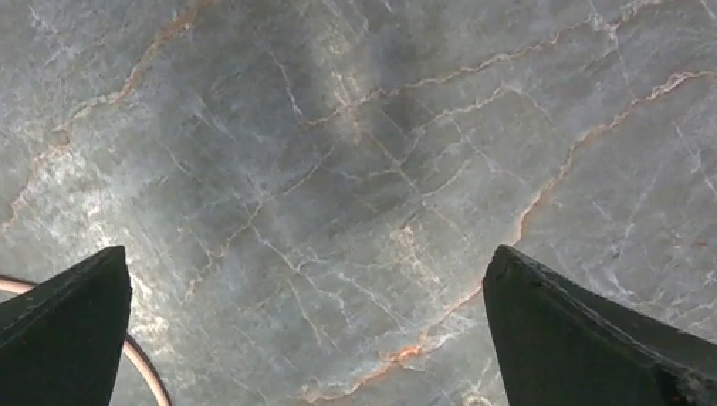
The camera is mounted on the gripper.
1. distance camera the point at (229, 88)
Approximately 7.0 inches.
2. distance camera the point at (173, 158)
Approximately 7.1 inches.
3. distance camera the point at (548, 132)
Approximately 7.7 inches.
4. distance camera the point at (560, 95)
Approximately 7.6 inches.
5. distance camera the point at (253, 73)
Approximately 7.0 inches.
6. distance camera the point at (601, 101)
Approximately 7.7 inches.
